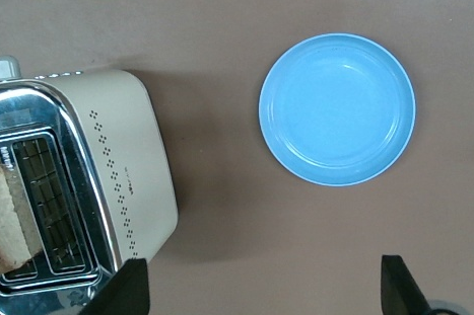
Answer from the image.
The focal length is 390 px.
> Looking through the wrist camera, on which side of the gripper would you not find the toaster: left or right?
right
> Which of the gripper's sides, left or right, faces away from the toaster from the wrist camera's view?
right
